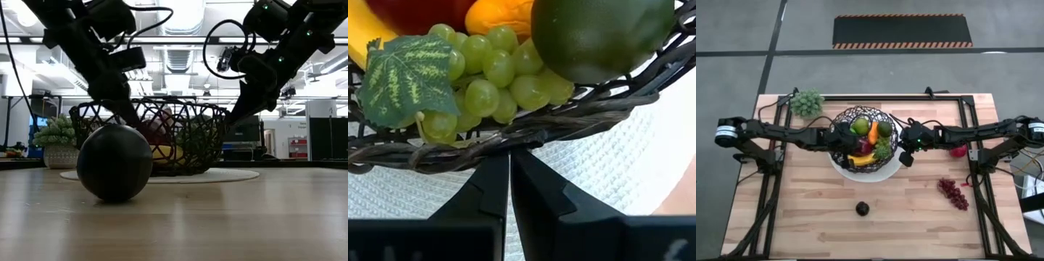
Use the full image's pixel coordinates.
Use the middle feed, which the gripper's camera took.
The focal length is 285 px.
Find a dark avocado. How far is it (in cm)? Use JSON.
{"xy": [601, 14], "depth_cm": 12.1}
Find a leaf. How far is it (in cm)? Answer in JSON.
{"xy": [412, 79], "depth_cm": 13.3}
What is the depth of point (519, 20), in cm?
17.6
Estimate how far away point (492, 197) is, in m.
0.067
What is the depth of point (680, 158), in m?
0.198
